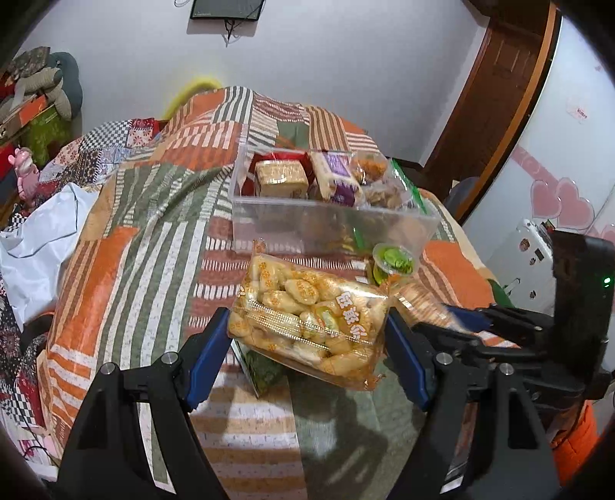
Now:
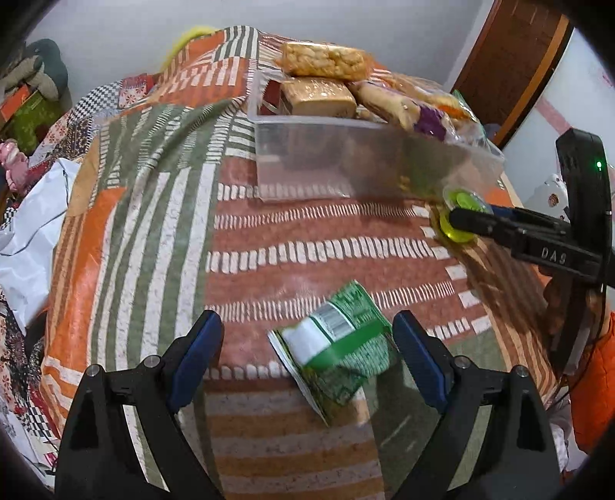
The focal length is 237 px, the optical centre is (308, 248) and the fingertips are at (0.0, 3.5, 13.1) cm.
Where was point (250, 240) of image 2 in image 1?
[224, 278]
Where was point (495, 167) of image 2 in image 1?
[427, 226]
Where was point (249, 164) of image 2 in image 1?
[229, 224]
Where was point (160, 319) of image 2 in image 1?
[158, 322]
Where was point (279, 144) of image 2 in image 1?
[252, 210]
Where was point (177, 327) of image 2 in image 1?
[170, 328]
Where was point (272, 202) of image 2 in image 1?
[243, 254]
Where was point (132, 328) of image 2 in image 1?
[137, 326]
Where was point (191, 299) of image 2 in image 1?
[182, 311]
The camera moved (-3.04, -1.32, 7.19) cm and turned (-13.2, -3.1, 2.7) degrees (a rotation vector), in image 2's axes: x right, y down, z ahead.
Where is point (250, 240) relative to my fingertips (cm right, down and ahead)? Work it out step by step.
Same point in image 1: (224, 278)
Lens distortion: too large to triangulate
Estimated depth ~ 16.5 cm
Right of the camera ~ -4.2 cm
Down from the camera ~ -0.6 cm
From the fingertips = (right, down, depth) - fingertips = (-4.2, -0.6, 16.5) - (0.0, 3.5, 13.1) = (-4.2, -4.1, 3.4) cm
Would the fingertips close on that exact spot? no
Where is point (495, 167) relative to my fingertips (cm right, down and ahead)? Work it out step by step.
Same point in image 1: (427, 226)
Lens distortion: too large to triangulate
Estimated depth ~ 17.8 cm
Right of the camera ~ 19.5 cm
Down from the camera ~ -8.4 cm
From the fingertips = (right, down, depth) - fingertips = (19.5, -8.4, 17.8) - (0.0, 3.5, 13.1) = (19.5, -11.9, 4.7) cm
Would the fingertips close on that exact spot? no
